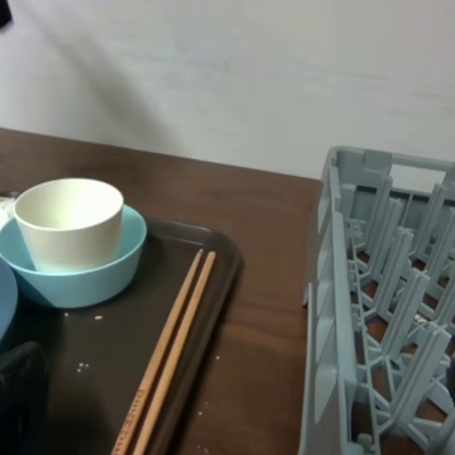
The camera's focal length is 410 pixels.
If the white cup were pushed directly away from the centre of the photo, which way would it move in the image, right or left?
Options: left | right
left
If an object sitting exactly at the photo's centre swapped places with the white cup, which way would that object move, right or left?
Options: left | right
left
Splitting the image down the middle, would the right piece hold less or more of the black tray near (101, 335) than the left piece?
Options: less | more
less
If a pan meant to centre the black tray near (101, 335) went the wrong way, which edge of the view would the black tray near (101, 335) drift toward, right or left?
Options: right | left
left
